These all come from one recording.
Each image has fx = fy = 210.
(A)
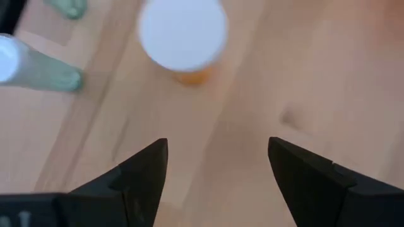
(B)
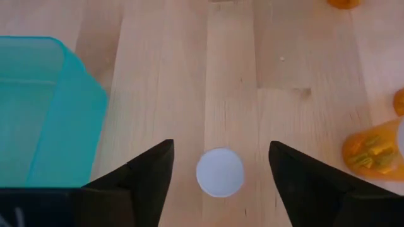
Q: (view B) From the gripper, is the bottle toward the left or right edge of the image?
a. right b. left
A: a.
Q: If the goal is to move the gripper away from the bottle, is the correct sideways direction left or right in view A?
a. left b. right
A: b.
